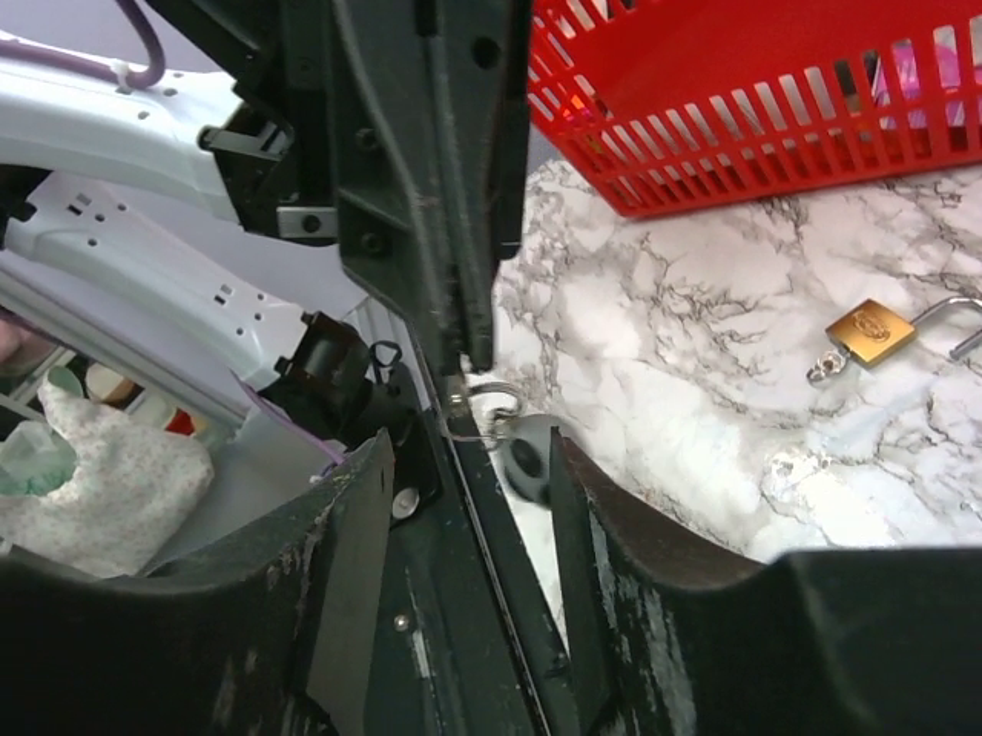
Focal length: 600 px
[INFO] the brass padlock lateral side: Right
[INFO] range to the brass padlock: 13.4 inches
